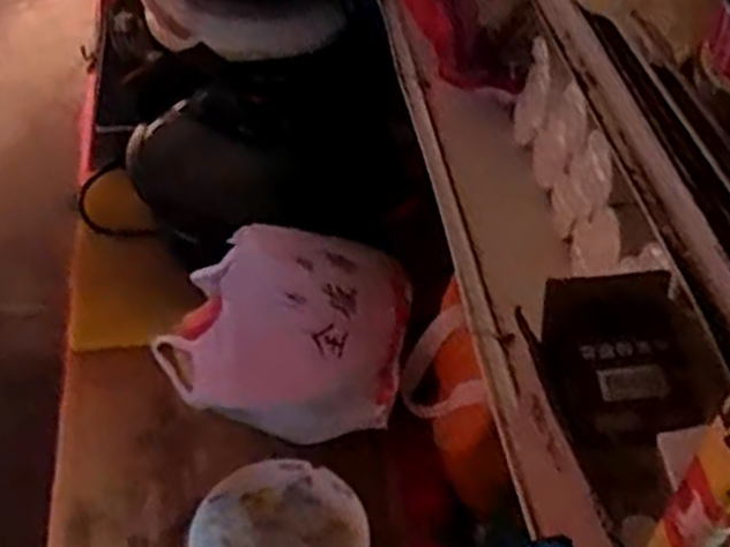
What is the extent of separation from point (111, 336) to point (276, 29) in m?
0.520

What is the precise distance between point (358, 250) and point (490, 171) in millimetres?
182

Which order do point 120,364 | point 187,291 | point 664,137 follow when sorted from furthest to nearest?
1. point 187,291
2. point 120,364
3. point 664,137

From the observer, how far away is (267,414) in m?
0.995

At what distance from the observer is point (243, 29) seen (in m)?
1.349

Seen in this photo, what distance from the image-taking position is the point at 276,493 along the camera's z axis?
0.984m

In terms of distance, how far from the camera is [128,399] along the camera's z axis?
3.745 ft

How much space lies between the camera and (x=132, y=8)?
57.81 inches

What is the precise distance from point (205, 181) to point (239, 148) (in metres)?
0.070

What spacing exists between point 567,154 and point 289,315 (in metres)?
0.336

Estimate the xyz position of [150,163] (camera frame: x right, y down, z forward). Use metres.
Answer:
(-0.306, -0.158, 1.297)

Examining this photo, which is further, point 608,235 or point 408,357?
point 408,357

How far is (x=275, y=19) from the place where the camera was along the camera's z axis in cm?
135.6

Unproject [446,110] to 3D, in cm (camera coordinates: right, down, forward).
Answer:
(9.6, -19.3, 108.2)

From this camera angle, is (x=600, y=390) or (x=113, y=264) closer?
(x=600, y=390)

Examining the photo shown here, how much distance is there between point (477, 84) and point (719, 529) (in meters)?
0.690

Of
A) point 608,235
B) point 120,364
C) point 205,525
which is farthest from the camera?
point 120,364

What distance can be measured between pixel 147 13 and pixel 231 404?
0.707m

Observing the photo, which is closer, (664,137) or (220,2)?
(664,137)

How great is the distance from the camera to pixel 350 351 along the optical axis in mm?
999

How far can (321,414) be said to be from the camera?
998mm

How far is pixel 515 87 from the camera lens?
1035mm

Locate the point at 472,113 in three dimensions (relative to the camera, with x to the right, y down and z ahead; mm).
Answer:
(126, -186, 1067)
